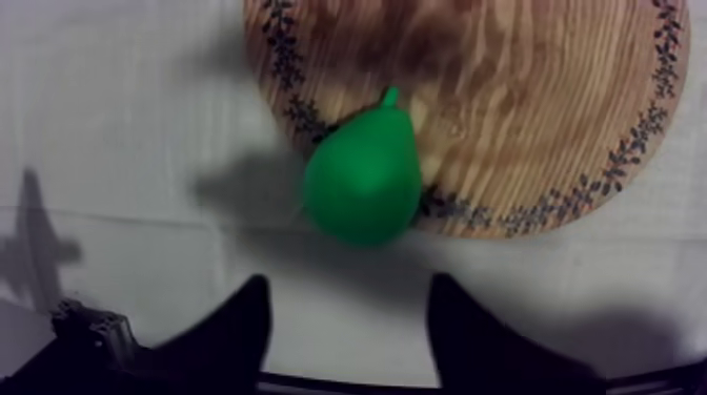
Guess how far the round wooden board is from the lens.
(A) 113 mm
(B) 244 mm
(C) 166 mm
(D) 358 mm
(B) 244 mm
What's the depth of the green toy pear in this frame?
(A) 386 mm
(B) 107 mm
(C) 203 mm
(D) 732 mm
(C) 203 mm
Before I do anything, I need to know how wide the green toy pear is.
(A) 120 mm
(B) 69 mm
(B) 69 mm
